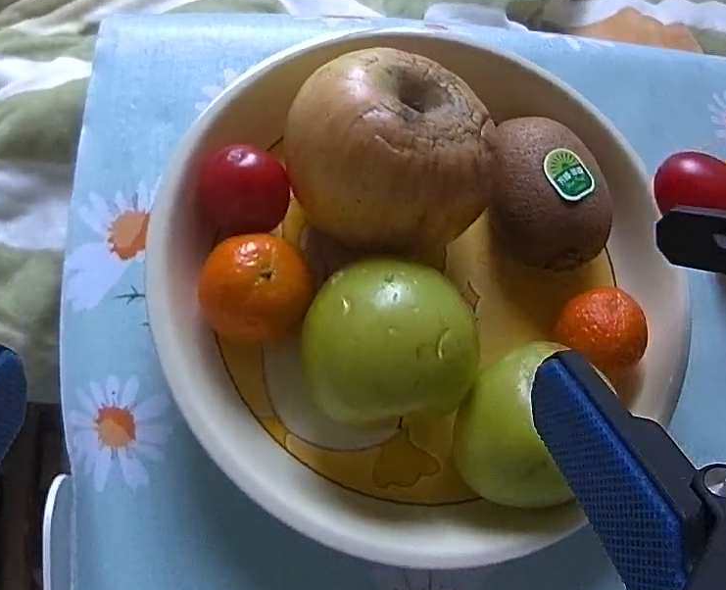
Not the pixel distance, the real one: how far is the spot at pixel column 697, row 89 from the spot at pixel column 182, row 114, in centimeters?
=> 29.3 centimeters.
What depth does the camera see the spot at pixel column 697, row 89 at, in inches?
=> 12.2 inches.
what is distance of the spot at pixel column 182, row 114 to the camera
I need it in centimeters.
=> 23.6 centimeters.
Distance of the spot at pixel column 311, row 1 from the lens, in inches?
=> 18.3 inches.
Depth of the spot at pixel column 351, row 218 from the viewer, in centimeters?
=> 18.1 centimeters.
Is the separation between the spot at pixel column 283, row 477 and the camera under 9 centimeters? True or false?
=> False.
